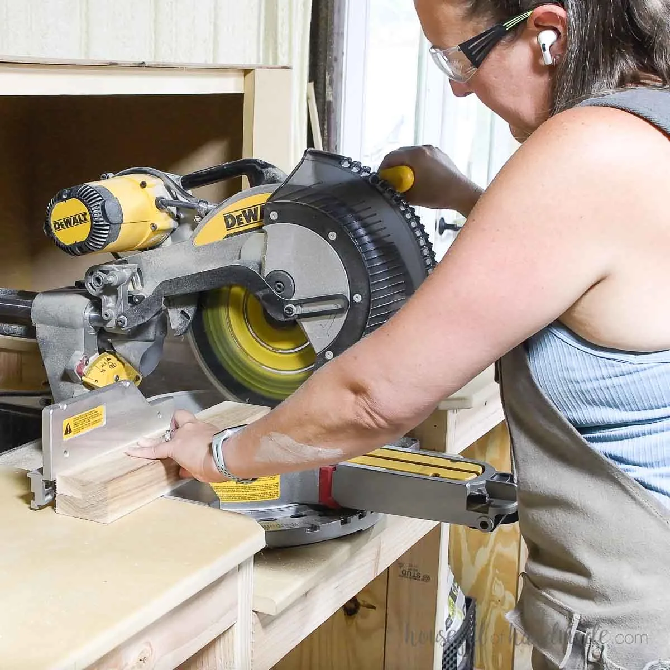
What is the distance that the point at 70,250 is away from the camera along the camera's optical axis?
1.09 metres

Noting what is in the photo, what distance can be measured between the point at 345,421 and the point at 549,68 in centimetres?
41

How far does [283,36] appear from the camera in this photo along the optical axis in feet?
5.14

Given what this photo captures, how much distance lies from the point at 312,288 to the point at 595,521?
0.43 meters

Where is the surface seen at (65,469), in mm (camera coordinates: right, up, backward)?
(-295, -148, -934)

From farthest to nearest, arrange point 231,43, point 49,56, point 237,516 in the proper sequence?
point 231,43 → point 49,56 → point 237,516

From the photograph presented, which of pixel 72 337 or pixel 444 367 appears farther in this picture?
pixel 72 337

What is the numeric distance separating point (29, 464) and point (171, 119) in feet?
2.67

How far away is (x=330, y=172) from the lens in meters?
1.07

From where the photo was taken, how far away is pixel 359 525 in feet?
3.54

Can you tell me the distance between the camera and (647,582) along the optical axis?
0.84 metres

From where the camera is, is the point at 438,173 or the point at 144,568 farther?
the point at 438,173

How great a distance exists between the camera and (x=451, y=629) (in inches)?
77.0

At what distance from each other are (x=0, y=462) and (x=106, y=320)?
23cm

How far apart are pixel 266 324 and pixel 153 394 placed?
0.29 metres

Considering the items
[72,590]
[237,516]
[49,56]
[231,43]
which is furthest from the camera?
[231,43]

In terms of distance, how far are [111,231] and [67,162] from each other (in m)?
0.80

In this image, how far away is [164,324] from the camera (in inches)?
45.6

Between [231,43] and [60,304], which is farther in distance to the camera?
[231,43]

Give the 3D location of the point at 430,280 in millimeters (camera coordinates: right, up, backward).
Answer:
(86, 49, -769)

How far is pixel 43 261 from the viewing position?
5.97 feet

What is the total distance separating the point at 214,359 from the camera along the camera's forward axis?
3.87ft

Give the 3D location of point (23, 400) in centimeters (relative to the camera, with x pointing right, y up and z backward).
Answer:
(-51, -11, -138)
